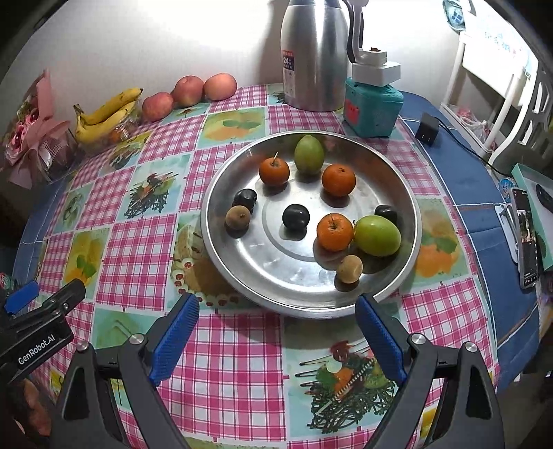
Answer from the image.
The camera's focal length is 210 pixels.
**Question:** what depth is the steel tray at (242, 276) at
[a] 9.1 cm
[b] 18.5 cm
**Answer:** [b]

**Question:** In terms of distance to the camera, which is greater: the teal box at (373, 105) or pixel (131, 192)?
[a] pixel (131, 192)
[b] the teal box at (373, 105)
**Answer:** [a]

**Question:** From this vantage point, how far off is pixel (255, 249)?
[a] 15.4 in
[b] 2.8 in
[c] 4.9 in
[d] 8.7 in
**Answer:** [d]

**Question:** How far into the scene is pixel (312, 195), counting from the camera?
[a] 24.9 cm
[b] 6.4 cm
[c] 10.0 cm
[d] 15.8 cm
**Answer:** [a]

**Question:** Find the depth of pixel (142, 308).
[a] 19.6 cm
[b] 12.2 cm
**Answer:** [a]

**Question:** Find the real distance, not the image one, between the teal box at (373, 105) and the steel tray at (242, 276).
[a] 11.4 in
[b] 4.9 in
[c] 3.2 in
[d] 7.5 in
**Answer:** [a]

